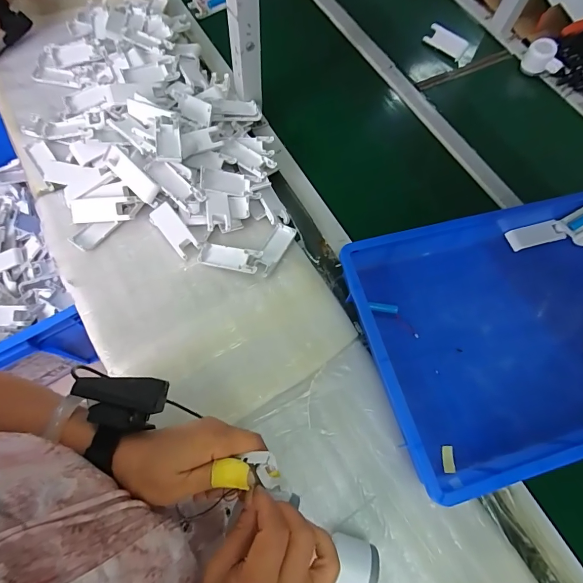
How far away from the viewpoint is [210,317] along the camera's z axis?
0.564m

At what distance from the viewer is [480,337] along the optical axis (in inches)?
23.10

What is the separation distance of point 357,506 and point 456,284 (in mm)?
379

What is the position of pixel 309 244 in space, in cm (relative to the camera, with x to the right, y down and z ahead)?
(3.1, -8.1, 62.8)

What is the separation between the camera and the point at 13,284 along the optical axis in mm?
696

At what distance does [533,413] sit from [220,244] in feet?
1.833

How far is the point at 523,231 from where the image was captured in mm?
651

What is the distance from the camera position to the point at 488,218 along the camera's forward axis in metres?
0.593

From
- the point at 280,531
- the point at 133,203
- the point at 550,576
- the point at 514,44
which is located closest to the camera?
the point at 280,531

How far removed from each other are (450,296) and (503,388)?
16.2 centimetres

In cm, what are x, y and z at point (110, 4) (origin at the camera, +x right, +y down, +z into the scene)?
(-39.9, -63.2, 79.9)

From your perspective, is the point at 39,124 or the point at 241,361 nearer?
the point at 241,361

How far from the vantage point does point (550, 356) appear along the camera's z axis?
22.82 inches

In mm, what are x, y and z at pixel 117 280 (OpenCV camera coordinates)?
(-279, -18, 581)

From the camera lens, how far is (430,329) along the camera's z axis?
58.3 cm

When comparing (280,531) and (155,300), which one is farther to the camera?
(155,300)

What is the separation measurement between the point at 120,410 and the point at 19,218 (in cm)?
63.4

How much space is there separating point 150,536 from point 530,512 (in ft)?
1.640

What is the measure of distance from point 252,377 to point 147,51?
648mm

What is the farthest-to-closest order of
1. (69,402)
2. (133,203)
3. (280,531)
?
(133,203) → (69,402) → (280,531)

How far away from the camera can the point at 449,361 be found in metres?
0.569

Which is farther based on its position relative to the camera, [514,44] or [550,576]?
[514,44]

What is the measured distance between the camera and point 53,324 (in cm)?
60.4
